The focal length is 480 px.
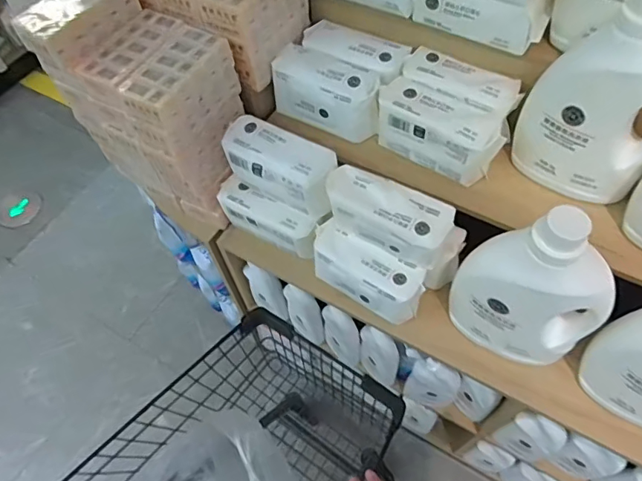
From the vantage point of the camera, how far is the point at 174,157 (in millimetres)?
771

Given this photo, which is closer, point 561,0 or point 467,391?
point 561,0

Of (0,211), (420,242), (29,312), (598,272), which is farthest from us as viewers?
(0,211)

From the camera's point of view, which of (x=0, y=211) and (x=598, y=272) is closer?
(x=598, y=272)

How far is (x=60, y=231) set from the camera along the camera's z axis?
189.7 cm

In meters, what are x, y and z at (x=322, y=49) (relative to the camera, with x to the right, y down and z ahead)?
(0.002, -0.334, 0.836)

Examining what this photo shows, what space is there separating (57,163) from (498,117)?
2.016 m

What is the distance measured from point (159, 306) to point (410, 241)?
115.0 cm

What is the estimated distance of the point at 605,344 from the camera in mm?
640

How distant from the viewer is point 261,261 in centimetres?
90.4

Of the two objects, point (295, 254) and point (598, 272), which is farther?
point (295, 254)

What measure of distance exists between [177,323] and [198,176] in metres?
0.870

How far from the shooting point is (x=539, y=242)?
0.556m

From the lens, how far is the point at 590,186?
28.65 inches

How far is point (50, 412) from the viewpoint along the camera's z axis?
1490 mm

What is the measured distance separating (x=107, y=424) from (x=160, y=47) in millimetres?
1194

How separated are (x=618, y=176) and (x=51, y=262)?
1.803m

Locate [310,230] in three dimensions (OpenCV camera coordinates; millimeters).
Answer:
(-18, -17, 807)

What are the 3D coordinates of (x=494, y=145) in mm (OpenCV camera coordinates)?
(257, -140, 711)

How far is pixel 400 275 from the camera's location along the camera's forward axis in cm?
74.3

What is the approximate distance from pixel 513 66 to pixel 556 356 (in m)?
0.448

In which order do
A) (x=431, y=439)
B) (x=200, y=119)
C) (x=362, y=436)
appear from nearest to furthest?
(x=200, y=119)
(x=362, y=436)
(x=431, y=439)

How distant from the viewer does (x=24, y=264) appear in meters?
1.781
